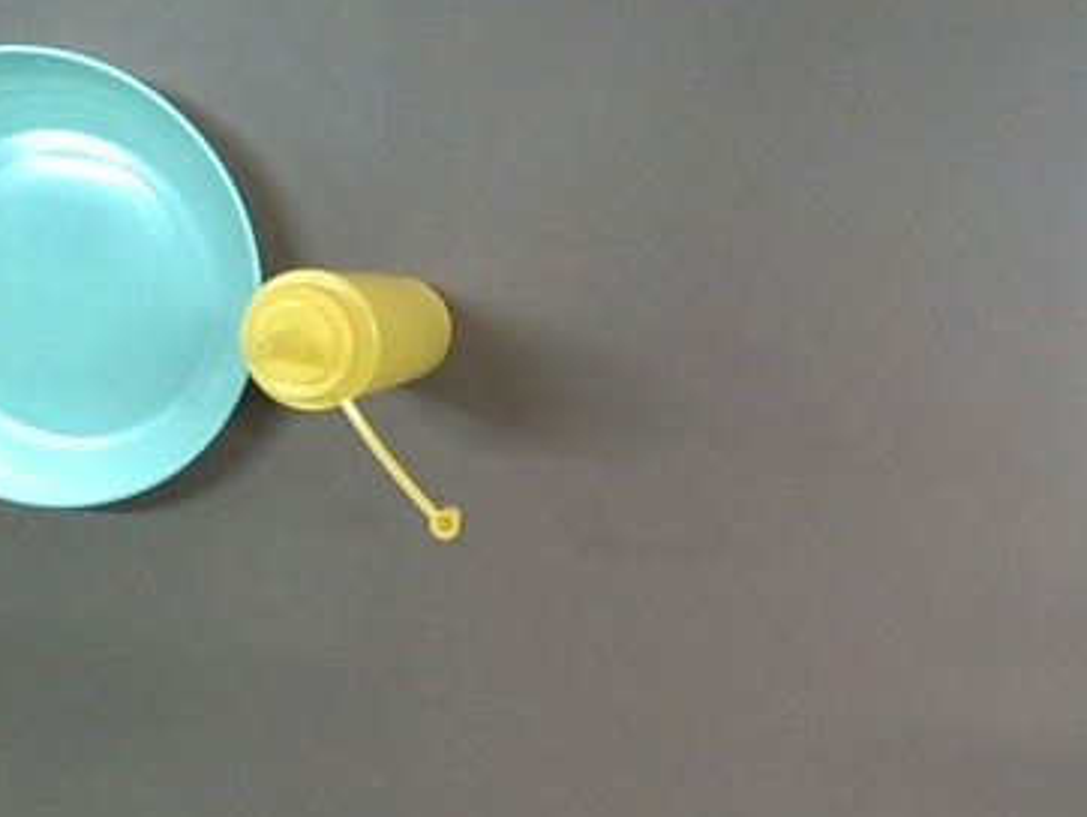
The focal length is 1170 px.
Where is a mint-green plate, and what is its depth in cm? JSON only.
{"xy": [34, 241], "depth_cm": 52.1}
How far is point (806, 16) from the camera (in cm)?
50.2
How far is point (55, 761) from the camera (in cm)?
57.5
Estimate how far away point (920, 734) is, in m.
0.563
